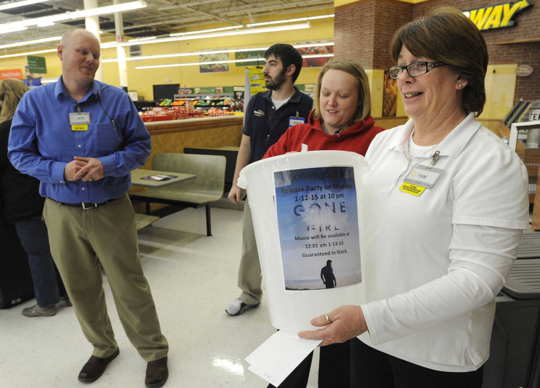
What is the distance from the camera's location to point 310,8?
16.6 meters

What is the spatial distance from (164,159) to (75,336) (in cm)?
289

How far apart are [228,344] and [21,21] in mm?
11515

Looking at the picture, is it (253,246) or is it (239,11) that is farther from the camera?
(239,11)

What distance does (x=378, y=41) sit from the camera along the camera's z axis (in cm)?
1106

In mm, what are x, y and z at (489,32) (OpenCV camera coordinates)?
(5661, -4168, 9812)

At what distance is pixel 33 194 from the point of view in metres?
2.50

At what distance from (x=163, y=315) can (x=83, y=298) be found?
0.81 meters

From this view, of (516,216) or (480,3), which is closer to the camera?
(516,216)

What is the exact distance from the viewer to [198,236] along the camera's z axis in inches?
170

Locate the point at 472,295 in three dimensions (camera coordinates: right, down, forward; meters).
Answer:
(0.41, 0.21, 0.77)

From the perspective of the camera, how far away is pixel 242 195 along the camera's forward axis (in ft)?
8.59

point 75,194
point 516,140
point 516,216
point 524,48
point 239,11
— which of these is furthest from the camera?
point 239,11

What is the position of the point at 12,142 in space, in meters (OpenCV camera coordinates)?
(-1.27, -0.25, 1.87)

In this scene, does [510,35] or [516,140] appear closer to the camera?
[516,140]

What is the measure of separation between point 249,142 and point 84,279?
1.35 m

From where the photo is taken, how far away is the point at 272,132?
255cm

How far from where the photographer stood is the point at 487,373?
134 cm

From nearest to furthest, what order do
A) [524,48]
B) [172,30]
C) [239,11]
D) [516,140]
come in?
[516,140]
[524,48]
[239,11]
[172,30]

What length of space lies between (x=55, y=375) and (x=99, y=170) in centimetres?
122

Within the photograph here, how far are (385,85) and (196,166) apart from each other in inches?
341

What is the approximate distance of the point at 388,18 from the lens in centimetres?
1105

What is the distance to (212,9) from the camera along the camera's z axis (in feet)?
56.1
